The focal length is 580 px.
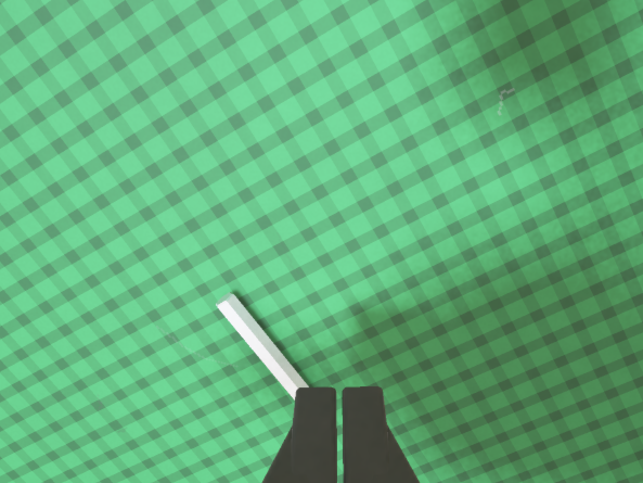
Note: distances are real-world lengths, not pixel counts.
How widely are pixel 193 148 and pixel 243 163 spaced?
0.012 metres

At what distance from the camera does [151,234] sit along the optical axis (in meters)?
0.148

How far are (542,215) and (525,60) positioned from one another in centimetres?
3.7

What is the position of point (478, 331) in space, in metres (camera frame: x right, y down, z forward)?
(0.042, 0.024, 0.152)

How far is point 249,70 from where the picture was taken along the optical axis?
0.130 metres

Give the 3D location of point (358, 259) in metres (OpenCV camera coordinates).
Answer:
(0.009, 0.005, 0.147)

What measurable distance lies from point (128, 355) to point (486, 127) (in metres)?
0.112

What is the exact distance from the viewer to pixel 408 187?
138mm

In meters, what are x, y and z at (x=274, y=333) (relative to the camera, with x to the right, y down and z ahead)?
(-0.012, 0.025, 0.157)

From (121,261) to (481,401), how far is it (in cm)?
10.4

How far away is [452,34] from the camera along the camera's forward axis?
124mm

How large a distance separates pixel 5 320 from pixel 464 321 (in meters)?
0.123

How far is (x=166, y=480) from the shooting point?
0.590 ft

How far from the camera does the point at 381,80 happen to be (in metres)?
0.129

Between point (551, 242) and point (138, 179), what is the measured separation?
102mm

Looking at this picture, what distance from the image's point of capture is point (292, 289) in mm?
151

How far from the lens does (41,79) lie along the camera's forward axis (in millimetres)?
134

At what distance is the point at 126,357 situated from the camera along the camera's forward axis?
0.163m
